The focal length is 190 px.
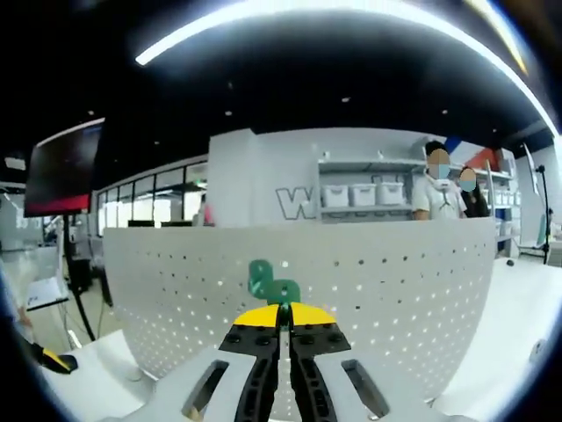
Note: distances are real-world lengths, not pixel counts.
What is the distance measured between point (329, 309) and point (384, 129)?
3154 mm

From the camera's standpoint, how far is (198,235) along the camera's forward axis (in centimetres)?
20.1

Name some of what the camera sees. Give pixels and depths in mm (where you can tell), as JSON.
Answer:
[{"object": "plate", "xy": [395, 291], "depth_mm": 165}, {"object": "green hook", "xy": [268, 280]}]

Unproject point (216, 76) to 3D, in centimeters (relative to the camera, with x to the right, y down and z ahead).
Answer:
(-79.9, -165.7, 160.3)

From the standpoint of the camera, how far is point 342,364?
0.048m

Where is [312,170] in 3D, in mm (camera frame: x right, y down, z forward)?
(405, -701, 2668)

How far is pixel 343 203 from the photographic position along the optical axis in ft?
6.583

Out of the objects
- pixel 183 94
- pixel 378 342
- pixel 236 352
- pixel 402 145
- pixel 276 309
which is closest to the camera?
pixel 236 352

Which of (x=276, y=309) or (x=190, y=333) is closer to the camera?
(x=276, y=309)

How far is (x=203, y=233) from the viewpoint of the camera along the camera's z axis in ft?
0.656

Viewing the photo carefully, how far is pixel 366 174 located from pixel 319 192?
990 millimetres

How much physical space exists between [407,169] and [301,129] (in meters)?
1.737

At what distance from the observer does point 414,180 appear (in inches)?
91.16

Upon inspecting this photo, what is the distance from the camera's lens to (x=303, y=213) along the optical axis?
2.680 meters

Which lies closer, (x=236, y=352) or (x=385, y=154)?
(x=236, y=352)

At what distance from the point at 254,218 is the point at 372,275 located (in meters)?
2.619

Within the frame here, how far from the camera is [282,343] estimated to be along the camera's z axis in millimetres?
182

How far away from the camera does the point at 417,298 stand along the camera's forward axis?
0.159 m
